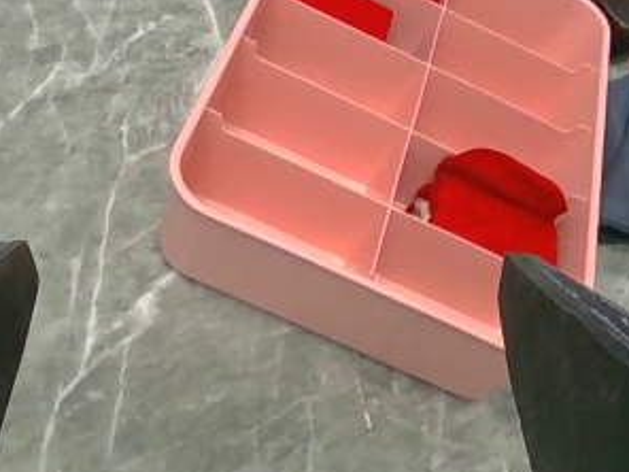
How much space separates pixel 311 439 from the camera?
451 mm

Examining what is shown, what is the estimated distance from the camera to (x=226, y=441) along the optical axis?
434 millimetres

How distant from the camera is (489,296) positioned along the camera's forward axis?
496 mm

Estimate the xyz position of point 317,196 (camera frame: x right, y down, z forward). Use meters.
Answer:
(0.002, -0.022, 0.466)

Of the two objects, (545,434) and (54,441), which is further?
(54,441)

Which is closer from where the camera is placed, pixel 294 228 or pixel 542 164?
pixel 294 228

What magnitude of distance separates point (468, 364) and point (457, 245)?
0.065 meters

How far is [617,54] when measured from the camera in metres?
0.697

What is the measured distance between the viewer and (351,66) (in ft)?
1.766

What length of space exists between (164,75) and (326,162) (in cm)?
11.9

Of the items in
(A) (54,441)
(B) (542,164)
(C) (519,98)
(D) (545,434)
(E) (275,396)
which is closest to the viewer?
(D) (545,434)

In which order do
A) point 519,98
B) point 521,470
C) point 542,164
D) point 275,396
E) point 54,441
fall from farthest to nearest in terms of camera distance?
1. point 519,98
2. point 542,164
3. point 521,470
4. point 275,396
5. point 54,441

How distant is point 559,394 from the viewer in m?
0.116

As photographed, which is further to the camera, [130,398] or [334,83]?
[334,83]

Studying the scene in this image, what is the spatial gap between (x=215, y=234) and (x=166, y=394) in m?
0.089

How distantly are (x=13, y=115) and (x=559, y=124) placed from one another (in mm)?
356

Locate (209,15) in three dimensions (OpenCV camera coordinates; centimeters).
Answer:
(-7.4, -15.4, 57.2)

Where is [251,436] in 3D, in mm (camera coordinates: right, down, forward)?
(-33, 103, 440)

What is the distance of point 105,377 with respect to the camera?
0.427 metres

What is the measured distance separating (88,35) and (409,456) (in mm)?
324

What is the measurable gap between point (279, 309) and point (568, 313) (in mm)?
355

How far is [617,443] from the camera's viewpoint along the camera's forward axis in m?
0.097

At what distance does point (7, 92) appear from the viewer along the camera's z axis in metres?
0.486
